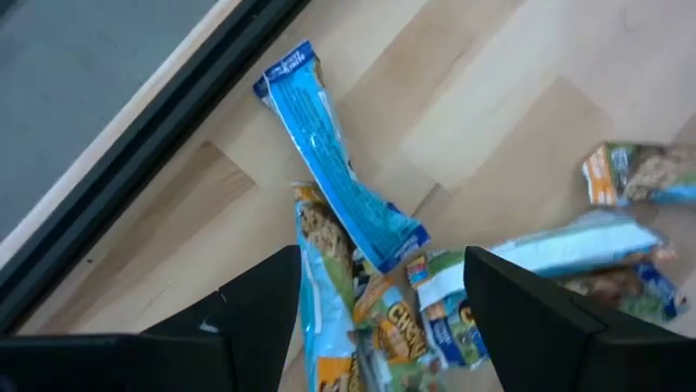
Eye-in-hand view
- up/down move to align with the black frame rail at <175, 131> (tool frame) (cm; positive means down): -2.5
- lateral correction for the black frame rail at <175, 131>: left
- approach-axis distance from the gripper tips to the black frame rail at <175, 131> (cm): 9.7
